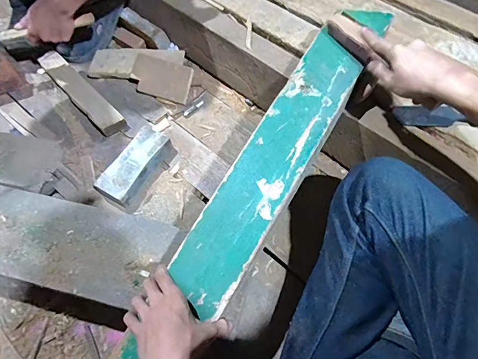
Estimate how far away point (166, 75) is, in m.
0.797
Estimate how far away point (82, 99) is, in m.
0.811
